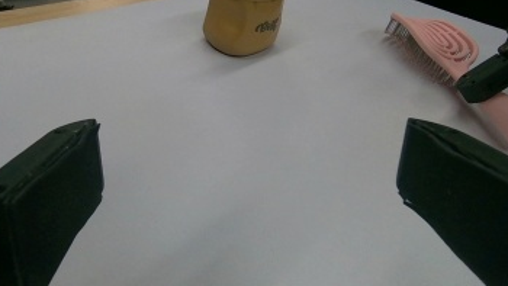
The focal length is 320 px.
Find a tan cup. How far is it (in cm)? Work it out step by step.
Location: (244, 6)
Endpoints: (209, 1), (280, 16)
Span in pixels = sqrt((280 - 209)^2 + (16 - 1)^2) = 73 px
Actual span ≈ 7.4 cm
Distance from the camera = focal length * actual span / span in pixels = 320 * 7.4 / 73 = 32.4 cm
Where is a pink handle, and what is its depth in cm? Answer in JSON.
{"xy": [504, 108], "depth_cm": 26.7}
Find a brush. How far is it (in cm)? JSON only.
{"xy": [441, 48], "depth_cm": 32.6}
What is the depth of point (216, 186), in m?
0.202
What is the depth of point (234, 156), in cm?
22.5
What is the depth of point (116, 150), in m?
0.217
